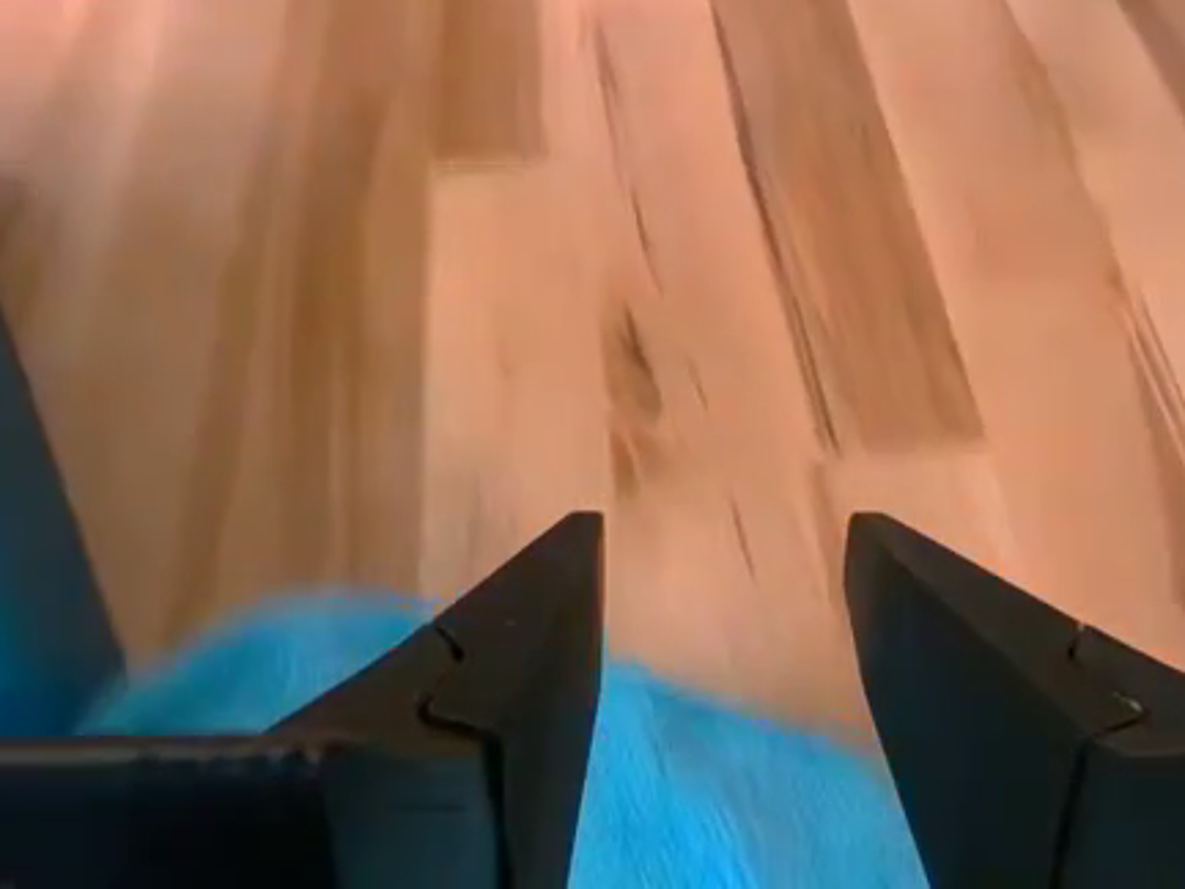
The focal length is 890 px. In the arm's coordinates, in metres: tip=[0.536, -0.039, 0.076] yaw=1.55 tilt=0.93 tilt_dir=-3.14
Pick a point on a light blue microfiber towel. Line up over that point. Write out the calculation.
Light blue microfiber towel: pixel (728, 802)
Going straight down, the gripper lands at: (723, 715)
Gap right in the picture ~ 0.000 m
Gap up in the picture ~ -0.016 m
Picture right, in the arm's axes = (cos(yaw), sin(yaw)) = (cos(1.55), sin(1.55)) = (0.021, 1.000)
Picture up, in the arm's axes = (-sin(yaw), cos(yaw)) = (-1.000, 0.021)
Move = gap right * picture right + gap up * picture up = 0.000 * (0.021, 1.000) + (-0.016) * (-1.000, 0.021) = (0.016, 0.000) m
Target = tip + move = (0.536, -0.039) + (0.016, 0.000) = (0.552, -0.039) m
Length of the move = sqrt(0.016**2 + 0.000**2) = 0.016 m
Lined up before moving (within 0.02 m)? 0.016 < 0.02, so yes
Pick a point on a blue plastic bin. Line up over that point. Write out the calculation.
Blue plastic bin: pixel (34, 657)
Going straight down, the gripper lands at: (723, 715)
Gap right in the picture ~ -0.135 m
Gap up in the picture ~ 0.008 m
Picture right, in the arm's axes = (cos(yaw), sin(yaw)) = (cos(1.55), sin(1.55)) = (0.021, 1.000)
Picture up, in the arm's axes = (-sin(yaw), cos(yaw)) = (-1.000, 0.021)
Move = gap right * picture right + gap up * picture up = -0.135 * (0.021, 1.000) + 0.008 * (-1.000, 0.021) = (-0.011, -0.135) m
Target = tip + move = (0.536, -0.039) + (-0.011, -0.135) = (0.525, -0.174) m
Length of the move = sqrt((-0.011)**2 + (-0.135)**2) = 0.135 m
Lined up before moving (within 0.02 m)? 0.135 >= 0.02, so no
